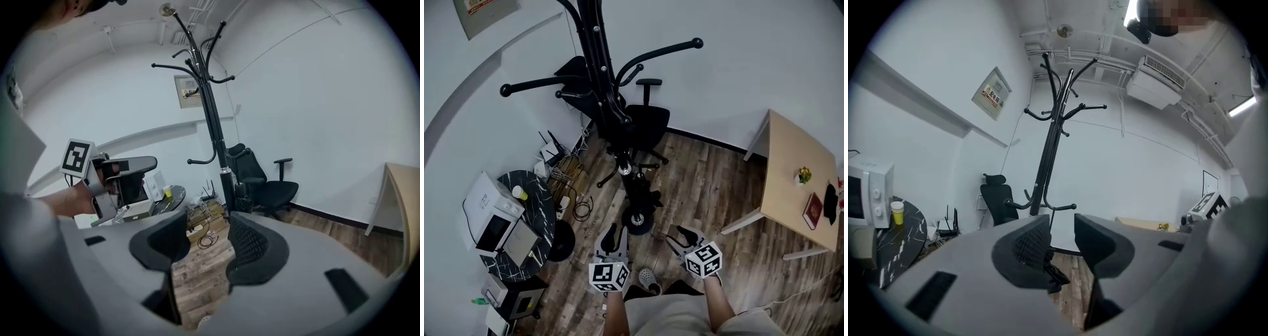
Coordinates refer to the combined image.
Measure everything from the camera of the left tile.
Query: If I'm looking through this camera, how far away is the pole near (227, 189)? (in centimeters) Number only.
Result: 41.8
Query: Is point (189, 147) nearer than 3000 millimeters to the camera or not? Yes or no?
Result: yes
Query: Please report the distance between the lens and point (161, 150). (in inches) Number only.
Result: 49.0
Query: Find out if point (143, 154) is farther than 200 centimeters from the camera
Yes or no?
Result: no
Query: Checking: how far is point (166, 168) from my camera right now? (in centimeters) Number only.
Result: 128.0
